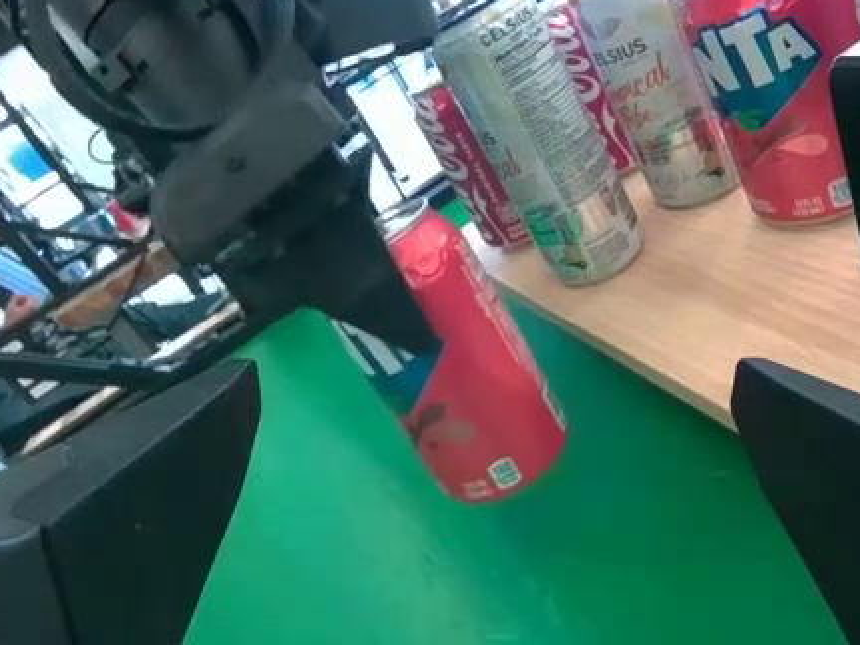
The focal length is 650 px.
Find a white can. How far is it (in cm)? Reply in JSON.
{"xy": [500, 60], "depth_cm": 29.6}
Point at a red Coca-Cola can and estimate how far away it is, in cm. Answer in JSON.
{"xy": [438, 114], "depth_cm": 39.7}
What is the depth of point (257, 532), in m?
0.406
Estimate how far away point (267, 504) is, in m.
0.426
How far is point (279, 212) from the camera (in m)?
0.188
